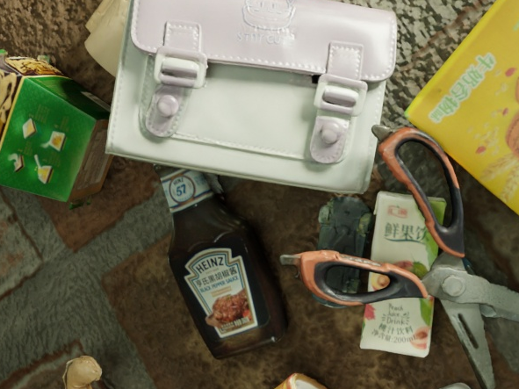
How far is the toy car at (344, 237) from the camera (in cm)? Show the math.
Opposite edges: (359, 197), (343, 288)
Actual span ~ 7.5 cm
Span in the image = sqrt((359 - 343)**2 + (288 - 197)**2) = 92 px
Focal length ~ 810 px
Distance from the camera = focal length * actual span / span in the image = 810 * 7.5 / 92 = 66.0 cm
